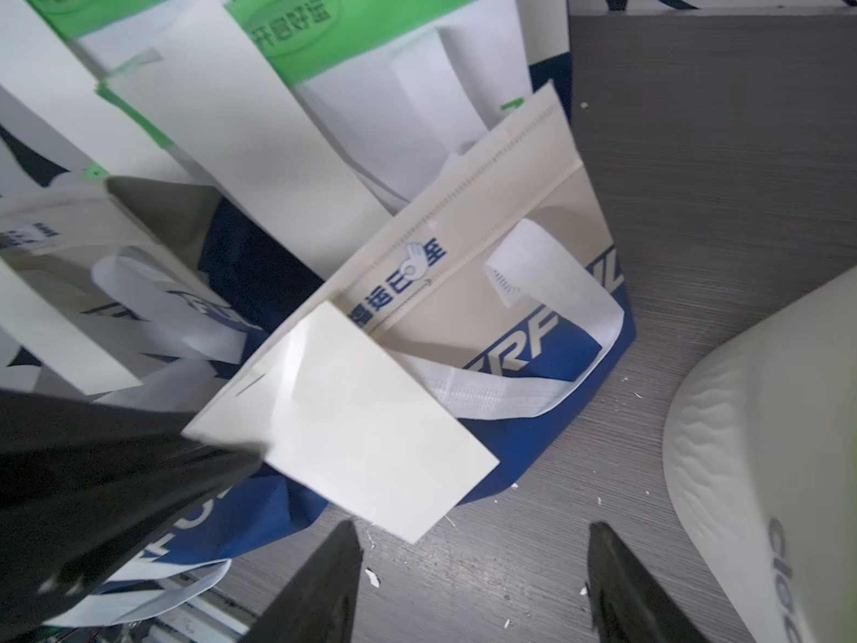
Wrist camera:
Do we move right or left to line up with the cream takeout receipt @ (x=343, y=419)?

left

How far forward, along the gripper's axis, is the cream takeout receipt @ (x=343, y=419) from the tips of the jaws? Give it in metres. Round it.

0.07 meters

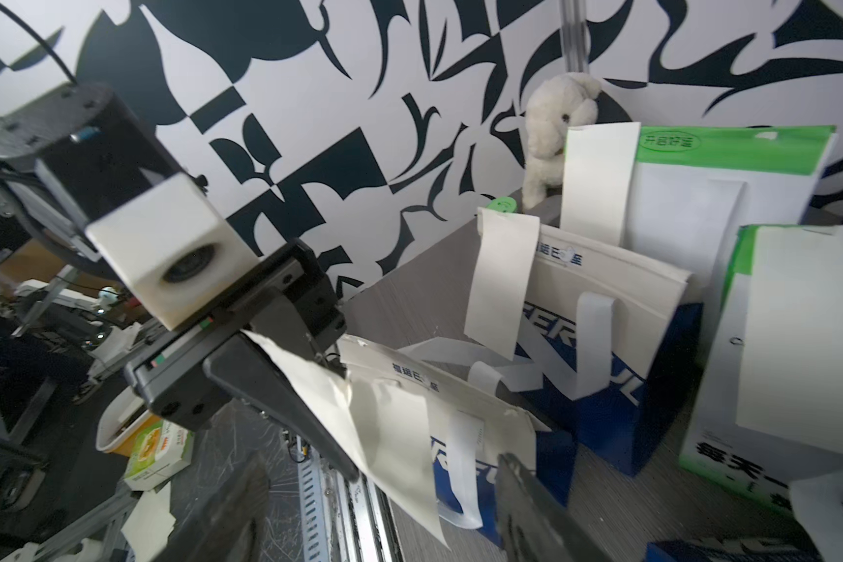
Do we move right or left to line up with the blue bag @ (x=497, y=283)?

right

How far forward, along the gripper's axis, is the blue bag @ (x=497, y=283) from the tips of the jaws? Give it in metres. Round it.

0.25 meters

